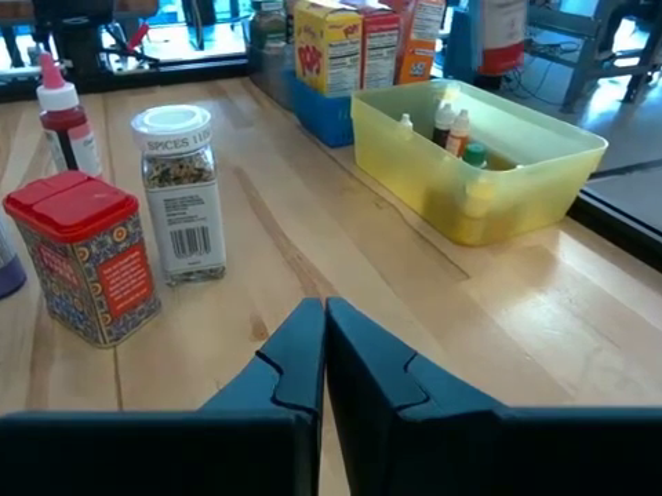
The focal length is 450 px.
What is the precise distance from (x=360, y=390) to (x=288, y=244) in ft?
0.866

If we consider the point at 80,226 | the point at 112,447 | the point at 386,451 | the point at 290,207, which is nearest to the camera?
the point at 112,447

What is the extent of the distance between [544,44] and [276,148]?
10.649 ft

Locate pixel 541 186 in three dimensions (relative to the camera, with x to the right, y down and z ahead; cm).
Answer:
(14.9, -4.4, 33.4)

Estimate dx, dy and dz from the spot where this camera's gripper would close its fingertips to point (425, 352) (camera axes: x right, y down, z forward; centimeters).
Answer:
(5.3, 4.1, 15.2)

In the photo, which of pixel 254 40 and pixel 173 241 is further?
pixel 254 40

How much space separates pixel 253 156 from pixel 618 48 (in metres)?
3.347

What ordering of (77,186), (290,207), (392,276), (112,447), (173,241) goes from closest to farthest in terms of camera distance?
(112,447)
(77,186)
(173,241)
(392,276)
(290,207)

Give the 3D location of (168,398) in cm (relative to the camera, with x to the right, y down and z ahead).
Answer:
(-8.3, 7.7, 22.3)

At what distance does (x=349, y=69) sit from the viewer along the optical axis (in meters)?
0.444

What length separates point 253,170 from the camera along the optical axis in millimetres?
431

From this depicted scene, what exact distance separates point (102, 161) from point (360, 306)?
315mm

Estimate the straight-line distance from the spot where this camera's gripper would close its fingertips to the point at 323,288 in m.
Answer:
0.190

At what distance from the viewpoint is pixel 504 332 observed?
27.7 centimetres

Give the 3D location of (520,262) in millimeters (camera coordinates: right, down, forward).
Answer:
(135, 10, 335)

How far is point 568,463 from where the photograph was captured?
3.8 cm

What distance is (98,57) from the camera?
59.0cm

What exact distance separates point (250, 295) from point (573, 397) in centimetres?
18.9

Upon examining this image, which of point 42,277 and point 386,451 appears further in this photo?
point 42,277

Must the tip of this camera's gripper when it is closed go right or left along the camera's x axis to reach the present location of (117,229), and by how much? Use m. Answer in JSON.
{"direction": "left", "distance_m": 0.110}

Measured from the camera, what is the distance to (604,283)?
0.320m

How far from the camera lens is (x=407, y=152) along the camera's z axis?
36.5cm

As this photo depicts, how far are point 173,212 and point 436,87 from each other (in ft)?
1.047

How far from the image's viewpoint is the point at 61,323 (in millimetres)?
259

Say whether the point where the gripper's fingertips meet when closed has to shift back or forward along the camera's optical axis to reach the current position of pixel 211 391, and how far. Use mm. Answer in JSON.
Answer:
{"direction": "forward", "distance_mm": 120}

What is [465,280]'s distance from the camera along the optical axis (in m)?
0.314
